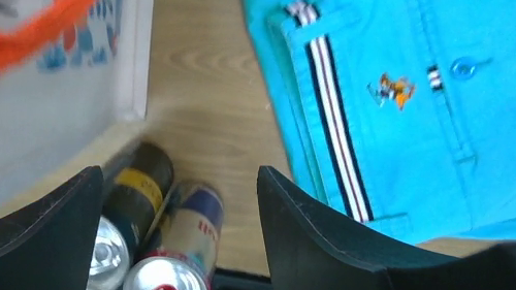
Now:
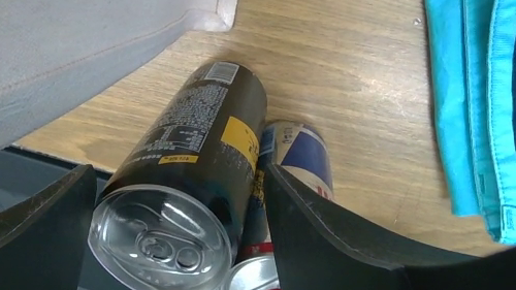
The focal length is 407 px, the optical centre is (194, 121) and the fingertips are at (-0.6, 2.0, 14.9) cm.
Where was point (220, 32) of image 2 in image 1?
[137, 122]
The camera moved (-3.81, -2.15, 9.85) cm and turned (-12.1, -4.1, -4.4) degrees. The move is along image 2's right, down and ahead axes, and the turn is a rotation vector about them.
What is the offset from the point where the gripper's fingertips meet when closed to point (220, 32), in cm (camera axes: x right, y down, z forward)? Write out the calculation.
Match in image 1: (137, 122)
Lens distortion: small
Corrected for the turn = (137, 122) rotated by (12.1, 4.1, 4.4) degrees = (169, 32)
Shift in x = 169 − 220 = -51 px
Pixels from centre = 169 − 194 = -25 px
Depth = (focal length × move right − pixels from centre × move ahead) / shift = (407 × (-3.81) − (-25) × 9.85) / (-51) = (-1550.67 − (-246.25)) / (-51) = -1304.42 / (-51) = 25.6 cm
Right of the camera = (x − centre x) × depth / focal length = (220 − 194) × 25.6 / 407 = 1.6 cm
Down from the camera = (y − centre y) × depth / focal length = (32 − 121) × 25.6 / 407 = -5.6 cm
From the fingertips = (right, down, depth) − fingertips = (1.6, -5.6, 25.6) − (-0.6, 2.0, 14.9) = (2.2, -7.6, 10.7) cm
Is that point where the fingertips would close? no
